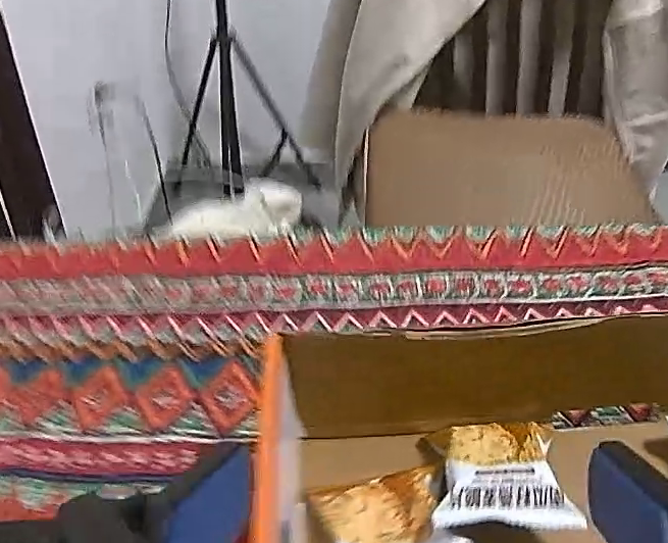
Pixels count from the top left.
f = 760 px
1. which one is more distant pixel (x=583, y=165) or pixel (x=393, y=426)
pixel (x=583, y=165)
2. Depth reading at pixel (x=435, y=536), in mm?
about 296 millimetres
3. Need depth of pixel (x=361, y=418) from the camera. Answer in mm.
about 354 millimetres
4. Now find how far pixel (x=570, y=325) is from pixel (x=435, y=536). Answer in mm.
about 109 millimetres
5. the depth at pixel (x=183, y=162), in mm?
about 1770 millimetres
